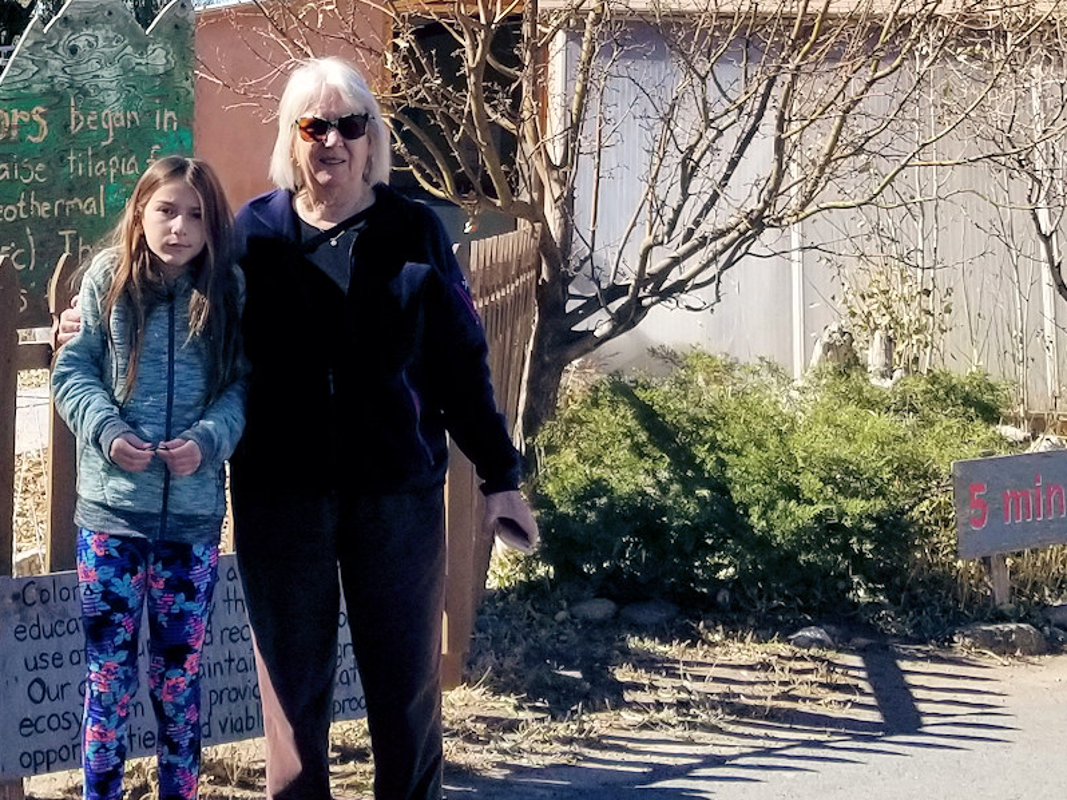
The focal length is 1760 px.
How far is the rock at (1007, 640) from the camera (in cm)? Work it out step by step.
Endpoints: (954, 638), (1046, 639)
Real size: about 31.7 cm
Size in the image = sqrt((1046 - 954)^2 + (639 - 638)^2) = 92 px
Depth = focal length * real size / size in the image = 1760 * 31.7 / 92 = 606.4 cm
